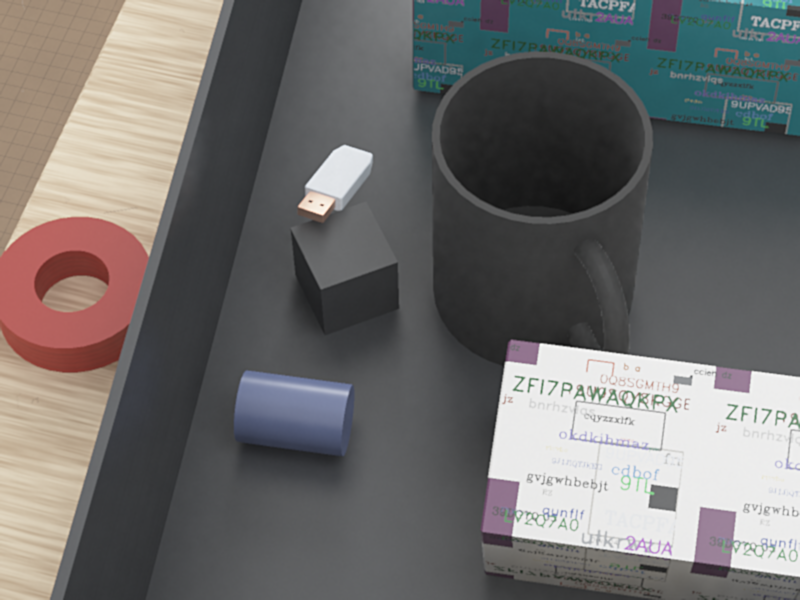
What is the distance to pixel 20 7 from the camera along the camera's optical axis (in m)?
1.94

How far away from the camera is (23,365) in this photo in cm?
89.8

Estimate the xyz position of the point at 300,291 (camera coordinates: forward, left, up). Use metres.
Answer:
(0.913, 0.043, 0.004)

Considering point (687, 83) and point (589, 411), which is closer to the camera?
point (589, 411)

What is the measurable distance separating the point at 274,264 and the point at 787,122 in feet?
0.78

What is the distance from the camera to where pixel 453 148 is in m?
0.87

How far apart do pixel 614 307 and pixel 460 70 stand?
190 millimetres

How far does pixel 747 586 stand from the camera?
2.571 feet

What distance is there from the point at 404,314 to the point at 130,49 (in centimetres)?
20.1

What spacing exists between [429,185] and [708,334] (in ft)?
0.47

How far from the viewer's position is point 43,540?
850 mm

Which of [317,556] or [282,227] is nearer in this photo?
[317,556]

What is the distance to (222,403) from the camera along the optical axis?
34.72 inches

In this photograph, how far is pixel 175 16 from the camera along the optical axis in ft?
3.31

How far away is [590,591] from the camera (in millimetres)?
830

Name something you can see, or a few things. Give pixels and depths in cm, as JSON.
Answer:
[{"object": "mug", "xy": [538, 166], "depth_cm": 90.9}, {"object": "cylinder", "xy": [294, 413], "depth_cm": 84.7}]

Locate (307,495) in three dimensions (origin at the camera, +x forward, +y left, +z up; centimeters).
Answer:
(85.6, 3.7, -7.9)

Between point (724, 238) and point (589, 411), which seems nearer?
point (589, 411)
